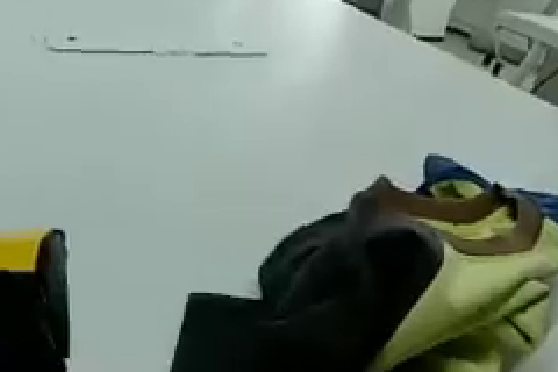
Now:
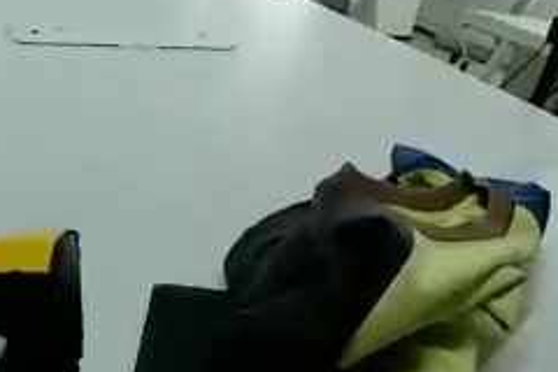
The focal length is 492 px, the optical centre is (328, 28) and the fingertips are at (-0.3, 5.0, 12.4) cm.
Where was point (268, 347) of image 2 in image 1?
[301, 356]
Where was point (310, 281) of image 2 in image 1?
[342, 291]
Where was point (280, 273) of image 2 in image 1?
[314, 281]
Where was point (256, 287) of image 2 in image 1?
[292, 295]
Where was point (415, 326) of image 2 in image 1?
[441, 338]
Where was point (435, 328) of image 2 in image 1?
[461, 341]
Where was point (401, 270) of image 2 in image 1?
[431, 284]
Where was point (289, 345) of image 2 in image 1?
[321, 354]
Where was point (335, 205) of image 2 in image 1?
[368, 218]
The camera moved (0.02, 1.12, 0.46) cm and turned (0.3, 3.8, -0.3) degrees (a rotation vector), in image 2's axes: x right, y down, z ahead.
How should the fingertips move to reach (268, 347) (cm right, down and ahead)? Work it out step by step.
Same point in image 1: (301, 356)
Lens distortion: too large to triangulate
Estimated depth ≈ 17.1 cm
Right of the camera ≈ -2.5 cm
Down from the camera ≈ 13.2 cm
Offset = (right, down, depth) - fingertips = (-2.5, 13.2, 17.1) - (-0.3, 5.0, 12.4) = (-2.2, 8.2, 4.7) cm
Would closing now pinch that exact spot? no
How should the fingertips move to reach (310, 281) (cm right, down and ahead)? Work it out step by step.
Same point in image 1: (342, 291)
Lens distortion: too large to triangulate
Estimated depth ≈ 18.3 cm
Right of the camera ≈ -0.7 cm
Down from the camera ≈ 10.4 cm
Offset = (right, down, depth) - fingertips = (-0.7, 10.4, 18.3) - (-0.3, 5.0, 12.4) = (-0.4, 5.4, 5.9) cm
Would closing now pinch that exact spot? no
